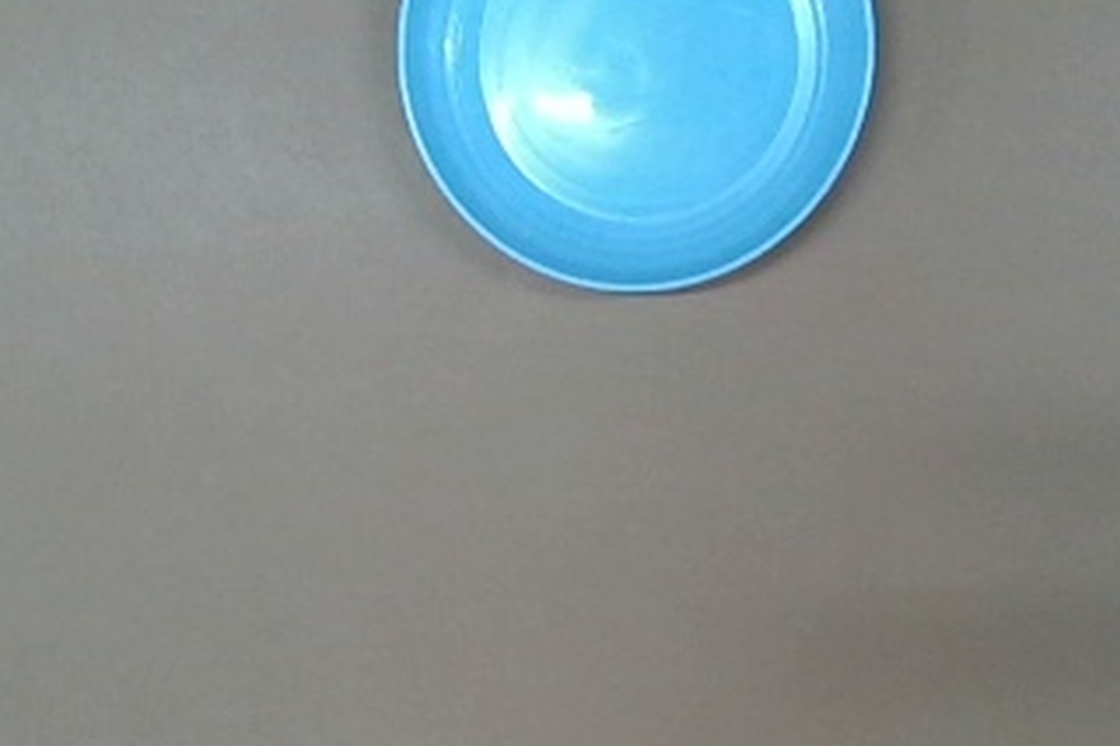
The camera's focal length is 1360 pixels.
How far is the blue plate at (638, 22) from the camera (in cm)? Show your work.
Real span ≈ 19.9 cm
Edges: (400, 45), (873, 45)
Span in the image = 873 − 400 = 473 px
Distance = focal length × real span / span in the image = 1360 × 19.9 / 473 = 57.2 cm
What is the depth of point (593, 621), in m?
0.630
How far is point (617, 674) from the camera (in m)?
0.633
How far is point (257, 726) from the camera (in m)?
0.645
